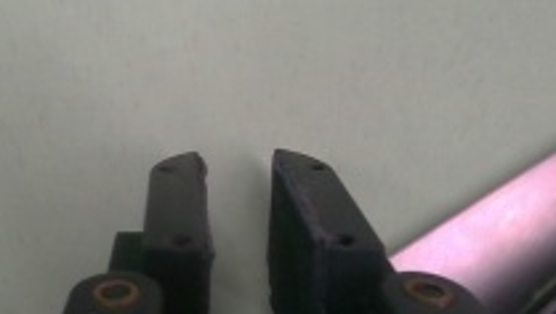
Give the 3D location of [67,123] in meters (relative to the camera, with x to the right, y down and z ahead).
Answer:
(-0.045, -0.007, 0.119)

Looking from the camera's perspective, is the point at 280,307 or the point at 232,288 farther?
the point at 232,288

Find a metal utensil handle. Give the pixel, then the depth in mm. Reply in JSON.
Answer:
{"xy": [554, 198], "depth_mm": 117}

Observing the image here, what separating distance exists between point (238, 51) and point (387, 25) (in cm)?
3.1

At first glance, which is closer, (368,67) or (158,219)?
(158,219)

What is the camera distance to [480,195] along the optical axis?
4.71 inches

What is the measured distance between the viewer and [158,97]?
0.396ft

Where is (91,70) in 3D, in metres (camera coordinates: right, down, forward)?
(-0.040, -0.019, 0.121)

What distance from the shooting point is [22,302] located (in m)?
0.112

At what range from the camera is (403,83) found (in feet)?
0.402

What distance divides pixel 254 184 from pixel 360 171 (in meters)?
0.021

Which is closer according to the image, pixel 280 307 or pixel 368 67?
pixel 280 307

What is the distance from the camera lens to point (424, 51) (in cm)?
12.4

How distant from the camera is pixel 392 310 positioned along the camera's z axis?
69mm

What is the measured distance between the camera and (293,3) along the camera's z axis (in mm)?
125

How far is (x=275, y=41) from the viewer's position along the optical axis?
12.3 cm

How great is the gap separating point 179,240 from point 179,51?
58 mm
